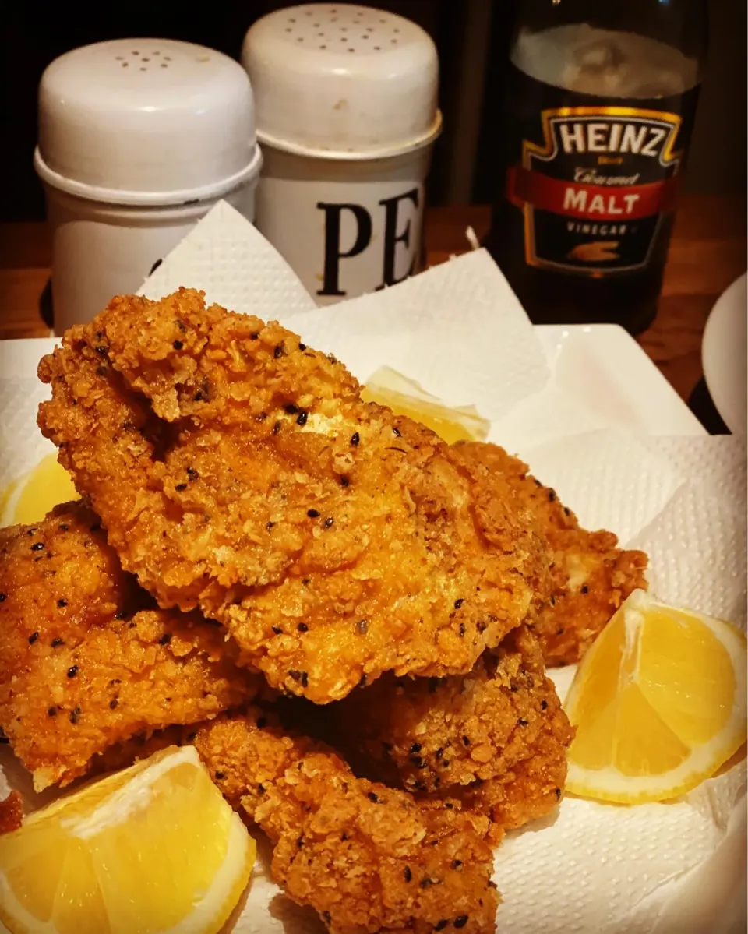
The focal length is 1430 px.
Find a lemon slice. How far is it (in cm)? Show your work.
Location: (654, 704)
Opposite edges: (602, 799), (703, 616)
Size in pixels = √((703 − 602)² + (799 − 616)²) = 209 px
Actual size ≈ 5.3 cm
Distance = focal length × actual size / size in pixels = 1430 × 5.3 / 209 = 36.3 cm
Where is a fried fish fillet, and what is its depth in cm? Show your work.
Location: (285, 498)
Opposite edges: (53, 353), (502, 637)
Size in pixels = √((502 − 53)² + (637 − 353)²) = 531 px
Actual size ≈ 12.4 cm
Distance = focal length × actual size / size in pixels = 1430 × 12.4 / 531 = 33.4 cm
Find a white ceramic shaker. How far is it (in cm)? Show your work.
Location: (137, 160)
Opposite edges: (56, 331), (193, 45)
Size in pixels = √((193 − 56)² + (331 − 45)²) = 317 px
Actual size ≈ 10.0 cm
Distance = focal length × actual size / size in pixels = 1430 × 10.0 / 317 = 45.1 cm
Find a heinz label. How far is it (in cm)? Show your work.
Location: (596, 177)
Opposite edges: (551, 268), (631, 100)
Size in pixels = √((631 − 551)² + (268 − 100)²) = 186 px
Actual size ≈ 6.3 cm
Distance = focal length × actual size / size in pixels = 1430 × 6.3 / 186 = 48.4 cm
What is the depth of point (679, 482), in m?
0.416
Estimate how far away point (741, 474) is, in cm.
41.0
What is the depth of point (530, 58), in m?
0.501
